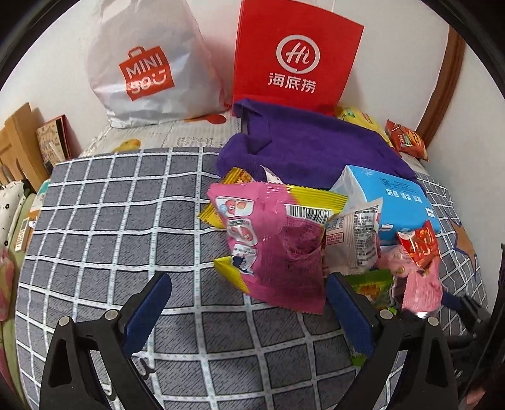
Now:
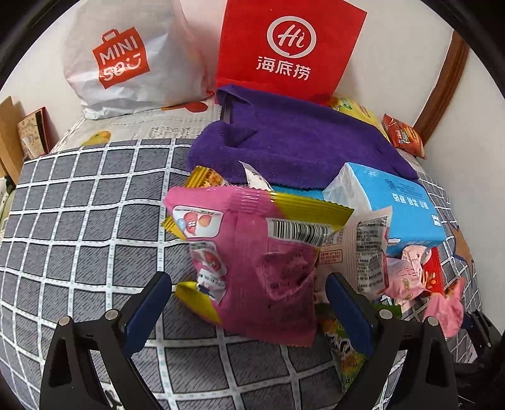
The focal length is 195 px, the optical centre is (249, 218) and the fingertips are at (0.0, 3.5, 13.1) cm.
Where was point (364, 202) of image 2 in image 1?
[361, 196]
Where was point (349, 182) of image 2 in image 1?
[349, 181]
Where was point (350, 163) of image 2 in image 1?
[350, 166]
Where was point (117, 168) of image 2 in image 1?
[153, 171]
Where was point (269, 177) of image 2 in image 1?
[284, 178]
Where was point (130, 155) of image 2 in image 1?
[164, 160]
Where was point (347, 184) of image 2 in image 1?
[347, 182]
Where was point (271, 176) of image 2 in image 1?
[286, 178]
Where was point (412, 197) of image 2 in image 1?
[406, 192]
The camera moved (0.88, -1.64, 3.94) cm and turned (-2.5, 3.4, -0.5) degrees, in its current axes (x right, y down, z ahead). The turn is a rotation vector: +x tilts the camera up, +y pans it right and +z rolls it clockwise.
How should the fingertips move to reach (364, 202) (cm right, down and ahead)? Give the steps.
Match in image 1: (361, 196)
Lens distortion: too large to triangulate
Depth ≈ 14.2 cm
Right of the camera ≈ 9.6 cm
Down from the camera ≈ -1.3 cm
Offset = (right, down, depth) − fingertips = (9.6, -1.3, 14.2) − (0.0, 3.5, 13.1) = (9.6, -4.8, 1.1) cm
Would the fingertips close on that exact spot? no
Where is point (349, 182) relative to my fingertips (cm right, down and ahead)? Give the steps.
Match in image 1: (349, 181)
Lens distortion: too large to triangulate
Depth ≈ 16.3 cm
Right of the camera ≈ 9.4 cm
Down from the camera ≈ -3.4 cm
Offset = (right, down, depth) − fingertips = (9.4, -3.4, 16.3) − (0.0, 3.5, 13.1) = (9.4, -6.9, 3.2) cm
Would the fingertips close on that exact spot? no
